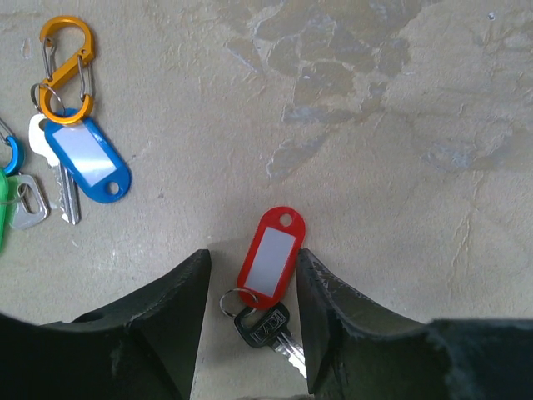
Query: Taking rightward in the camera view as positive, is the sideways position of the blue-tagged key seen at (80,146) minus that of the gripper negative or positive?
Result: negative
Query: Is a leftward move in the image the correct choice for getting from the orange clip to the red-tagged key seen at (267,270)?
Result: no
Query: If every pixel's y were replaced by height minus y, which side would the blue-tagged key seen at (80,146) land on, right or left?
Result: left
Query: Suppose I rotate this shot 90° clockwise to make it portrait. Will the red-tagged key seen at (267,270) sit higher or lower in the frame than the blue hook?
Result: lower
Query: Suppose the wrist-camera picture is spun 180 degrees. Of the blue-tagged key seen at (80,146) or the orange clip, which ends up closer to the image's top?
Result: the blue-tagged key
